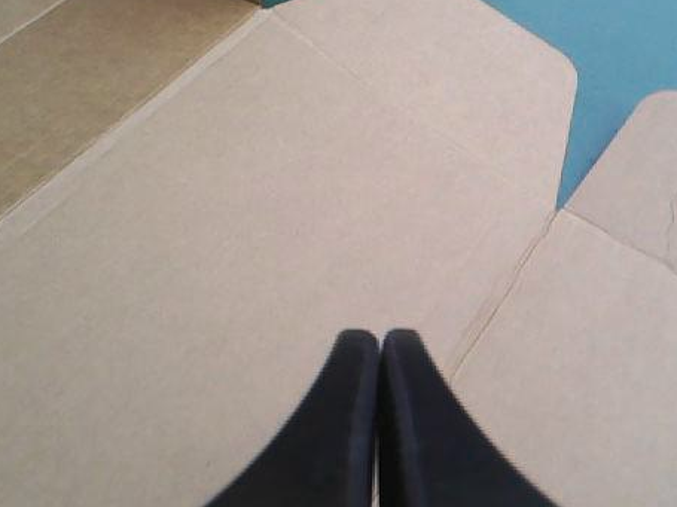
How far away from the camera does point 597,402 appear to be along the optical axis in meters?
0.302

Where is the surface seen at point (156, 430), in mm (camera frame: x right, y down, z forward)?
(-66, 65, 282)

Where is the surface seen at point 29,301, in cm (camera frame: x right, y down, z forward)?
(-12.3, 1.8, 30.3)

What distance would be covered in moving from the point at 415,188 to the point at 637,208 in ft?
0.357

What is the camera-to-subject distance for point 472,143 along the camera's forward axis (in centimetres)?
36.3

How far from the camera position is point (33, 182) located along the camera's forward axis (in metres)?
0.331

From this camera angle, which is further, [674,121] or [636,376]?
[674,121]

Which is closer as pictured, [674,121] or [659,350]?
[659,350]

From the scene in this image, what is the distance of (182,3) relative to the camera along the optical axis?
39.5 cm

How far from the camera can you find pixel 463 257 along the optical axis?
0.329 meters

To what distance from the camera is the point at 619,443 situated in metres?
0.294

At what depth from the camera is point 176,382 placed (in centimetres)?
29.1

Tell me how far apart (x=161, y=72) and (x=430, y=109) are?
0.138 metres

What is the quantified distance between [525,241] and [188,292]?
0.152m

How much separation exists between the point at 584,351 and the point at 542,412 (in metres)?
0.035

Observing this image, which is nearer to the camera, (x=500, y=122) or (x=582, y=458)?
(x=582, y=458)

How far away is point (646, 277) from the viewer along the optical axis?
0.333m

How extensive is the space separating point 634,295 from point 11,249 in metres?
0.269

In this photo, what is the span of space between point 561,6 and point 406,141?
148 mm

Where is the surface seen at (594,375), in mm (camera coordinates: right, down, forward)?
(106, 50, 308)

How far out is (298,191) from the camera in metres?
0.340
